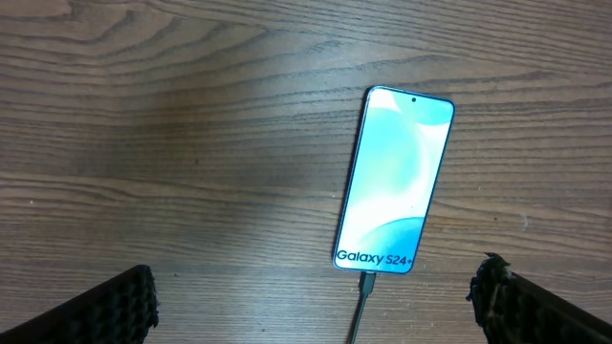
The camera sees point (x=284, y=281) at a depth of 278 millimetres.
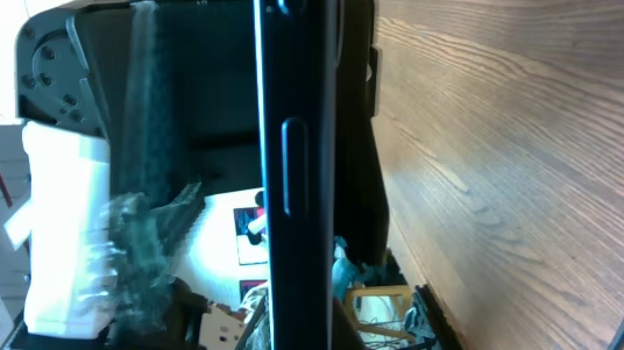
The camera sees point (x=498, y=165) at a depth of 390 millimetres.
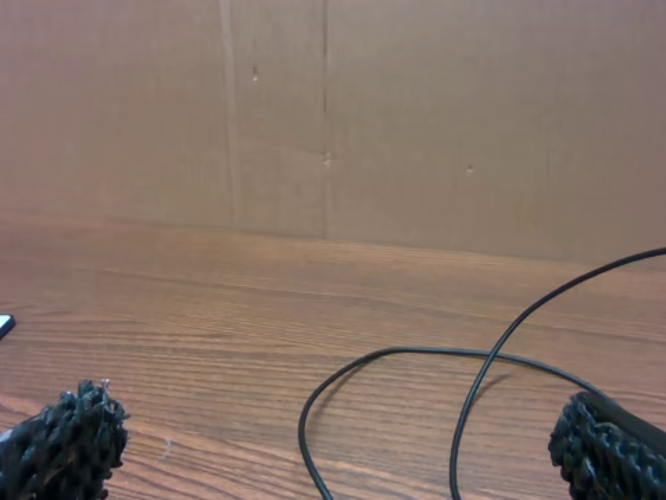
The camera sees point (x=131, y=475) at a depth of 303 millimetres.
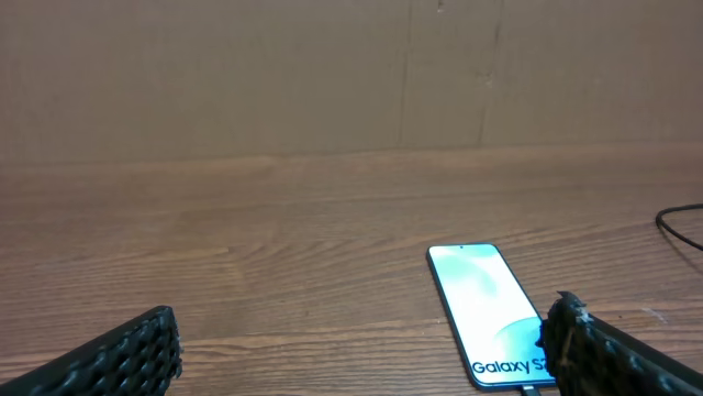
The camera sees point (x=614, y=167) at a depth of 570 millimetres.
